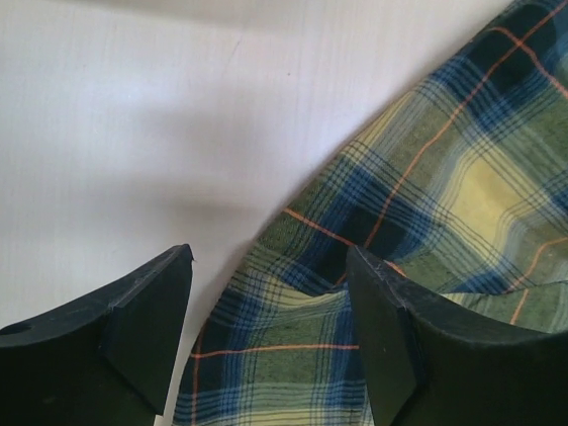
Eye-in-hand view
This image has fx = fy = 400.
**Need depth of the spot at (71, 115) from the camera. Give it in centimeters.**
Maybe 17.4 cm.

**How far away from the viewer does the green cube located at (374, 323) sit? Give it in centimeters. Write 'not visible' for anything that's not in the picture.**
not visible

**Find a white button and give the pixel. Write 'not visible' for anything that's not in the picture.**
not visible

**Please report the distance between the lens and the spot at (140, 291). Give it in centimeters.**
9.9 cm, roughly.

